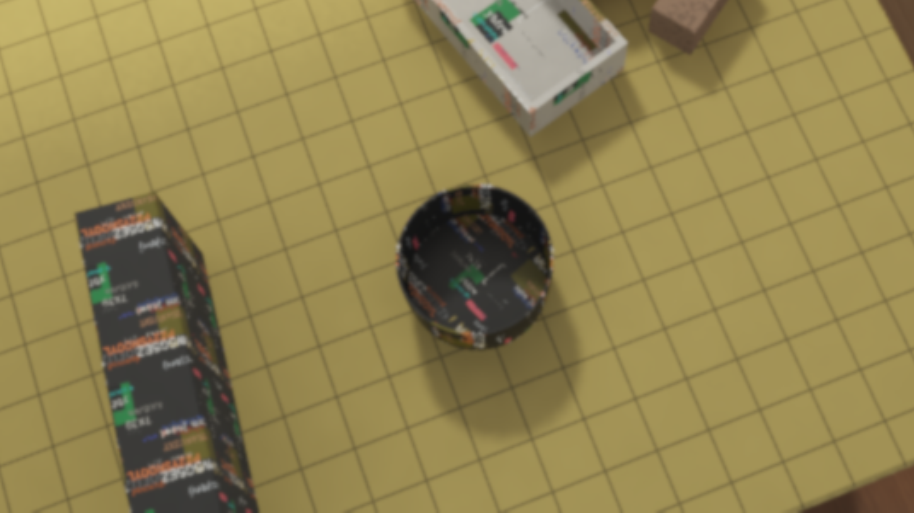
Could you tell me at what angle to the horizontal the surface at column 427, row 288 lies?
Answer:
around 0°
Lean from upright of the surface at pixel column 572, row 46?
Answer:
around 90°
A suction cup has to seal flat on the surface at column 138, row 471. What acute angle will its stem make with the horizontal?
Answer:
around 90°
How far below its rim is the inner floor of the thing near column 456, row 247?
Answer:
around 41 mm
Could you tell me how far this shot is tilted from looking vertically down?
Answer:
around 17°
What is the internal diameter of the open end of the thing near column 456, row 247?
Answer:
around 82 mm
